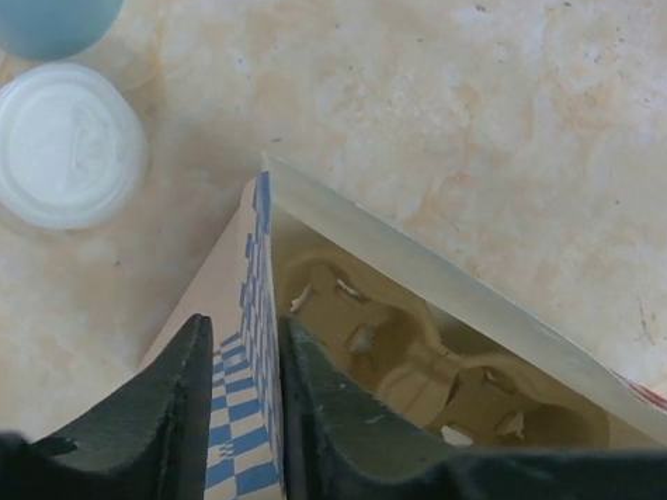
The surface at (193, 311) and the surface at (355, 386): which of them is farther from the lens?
surface at (193, 311)

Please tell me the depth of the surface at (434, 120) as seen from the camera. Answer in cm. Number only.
40.6

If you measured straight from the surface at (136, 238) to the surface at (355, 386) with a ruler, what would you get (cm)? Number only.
30.8

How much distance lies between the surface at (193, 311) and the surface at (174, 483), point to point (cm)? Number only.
29.8

